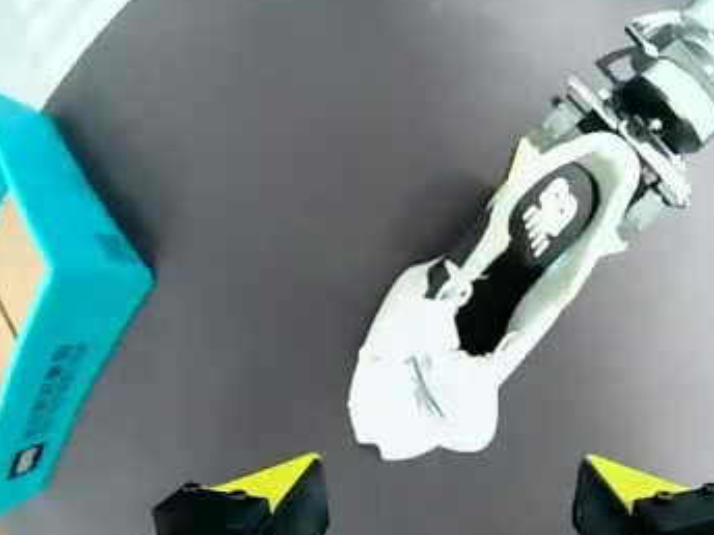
Say which is nearer to the lens: point [712, 65] or point [409, 177].
Point [712, 65].

Compute the depth of point [235, 181] in camera coordinates.
About 39.5 centimeters.

Tell me the distance from the camera to point [405, 200].
About 36.9 centimeters.

Find the depth of point [530, 461].
About 33.8 centimeters.

How far away does point [526, 237] sit from the point where this was shot?
About 32.0 centimeters.

